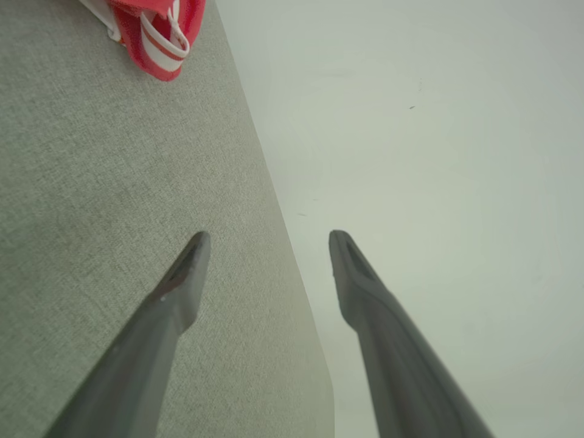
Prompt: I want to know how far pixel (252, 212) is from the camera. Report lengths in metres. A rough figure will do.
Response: 0.36 m, roughly.

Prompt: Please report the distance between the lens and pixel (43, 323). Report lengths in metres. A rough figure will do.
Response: 0.11 m or so.

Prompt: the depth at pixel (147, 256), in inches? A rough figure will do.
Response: I'd say 7 in.

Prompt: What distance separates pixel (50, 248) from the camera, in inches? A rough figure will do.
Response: Approximately 5 in.

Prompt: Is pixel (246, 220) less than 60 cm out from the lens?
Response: yes

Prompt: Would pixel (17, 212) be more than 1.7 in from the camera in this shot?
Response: yes

